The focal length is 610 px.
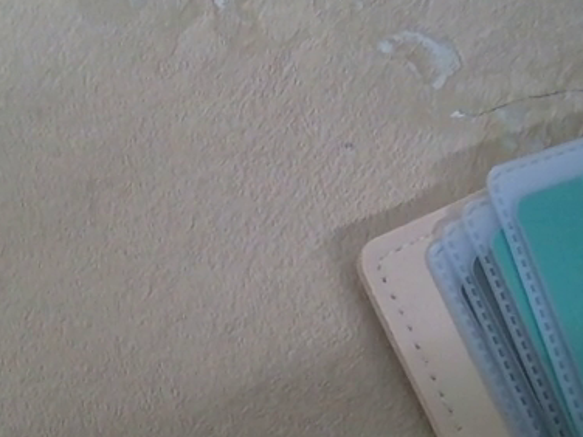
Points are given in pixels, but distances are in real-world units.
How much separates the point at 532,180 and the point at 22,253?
92 mm

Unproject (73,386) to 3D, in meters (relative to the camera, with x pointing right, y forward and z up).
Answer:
(-0.040, 0.106, -0.031)

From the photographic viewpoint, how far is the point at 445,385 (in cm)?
10.6

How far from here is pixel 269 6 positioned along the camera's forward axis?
0.398ft

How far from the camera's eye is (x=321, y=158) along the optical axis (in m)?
0.115

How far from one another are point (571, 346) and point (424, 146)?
4.3cm

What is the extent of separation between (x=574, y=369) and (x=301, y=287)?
46 millimetres

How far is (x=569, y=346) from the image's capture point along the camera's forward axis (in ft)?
0.322

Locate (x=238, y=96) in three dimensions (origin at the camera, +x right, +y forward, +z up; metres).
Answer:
(-0.010, 0.118, 0.023)

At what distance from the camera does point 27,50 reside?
120 mm

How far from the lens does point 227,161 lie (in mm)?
115

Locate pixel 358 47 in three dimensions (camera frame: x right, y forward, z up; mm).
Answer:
(13, 120, 32)

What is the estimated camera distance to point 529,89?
0.386 feet

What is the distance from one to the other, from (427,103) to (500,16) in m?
0.022

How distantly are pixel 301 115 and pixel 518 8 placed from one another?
0.149 feet

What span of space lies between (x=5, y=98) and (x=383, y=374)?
0.296ft

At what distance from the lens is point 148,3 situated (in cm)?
12.2

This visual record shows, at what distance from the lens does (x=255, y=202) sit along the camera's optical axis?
11.4 cm
